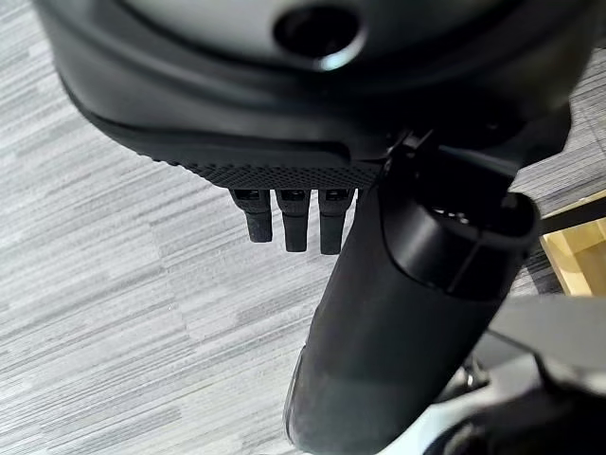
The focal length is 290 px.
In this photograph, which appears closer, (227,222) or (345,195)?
(345,195)

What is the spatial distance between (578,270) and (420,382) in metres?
0.585

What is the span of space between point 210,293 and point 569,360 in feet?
1.834

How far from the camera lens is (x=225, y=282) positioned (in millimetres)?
564

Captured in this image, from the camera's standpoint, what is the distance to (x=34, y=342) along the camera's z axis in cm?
57.5

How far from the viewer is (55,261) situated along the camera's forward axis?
1.900 ft

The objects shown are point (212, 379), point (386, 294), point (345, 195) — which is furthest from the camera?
point (212, 379)

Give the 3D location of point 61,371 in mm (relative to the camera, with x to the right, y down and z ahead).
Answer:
(-511, 261, 568)

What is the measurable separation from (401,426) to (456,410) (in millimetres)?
36

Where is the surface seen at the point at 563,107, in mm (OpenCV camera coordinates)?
(45, -24, 52)

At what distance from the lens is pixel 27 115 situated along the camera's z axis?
1.986ft

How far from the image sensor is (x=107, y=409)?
56.0cm

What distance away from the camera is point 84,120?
59.8cm

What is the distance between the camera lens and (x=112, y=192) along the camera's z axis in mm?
583

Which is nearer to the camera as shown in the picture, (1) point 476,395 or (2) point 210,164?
(2) point 210,164

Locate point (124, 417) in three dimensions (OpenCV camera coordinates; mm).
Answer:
(-375, 345, 557)

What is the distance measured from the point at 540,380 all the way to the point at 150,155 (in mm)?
125

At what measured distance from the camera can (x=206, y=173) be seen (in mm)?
80

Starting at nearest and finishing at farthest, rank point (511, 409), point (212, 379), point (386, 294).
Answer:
point (386, 294), point (511, 409), point (212, 379)

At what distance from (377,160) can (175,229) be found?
59.3 centimetres

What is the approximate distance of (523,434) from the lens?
3.32 inches

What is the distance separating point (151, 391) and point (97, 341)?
0.148m

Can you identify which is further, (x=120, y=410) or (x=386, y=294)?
(x=120, y=410)
